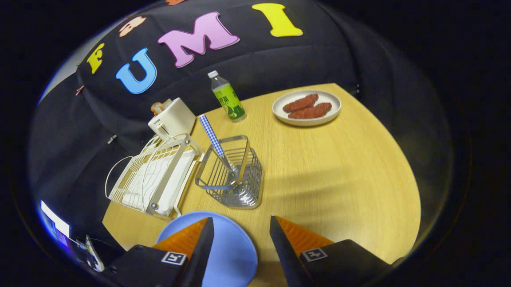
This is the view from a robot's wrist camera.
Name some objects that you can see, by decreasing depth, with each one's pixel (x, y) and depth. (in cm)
1. white toaster: [177, 118]; 50.4 cm
2. white dish rack: [153, 181]; 44.1 cm
3. white oval plate: [277, 105]; 40.9 cm
4. green labeled plastic bottle: [222, 89]; 37.9 cm
5. brown sweet potato: [308, 101]; 36.4 cm
6. brown sweet potato: [320, 110]; 31.4 cm
7. blue checkered handle utensil: [202, 118]; 23.2 cm

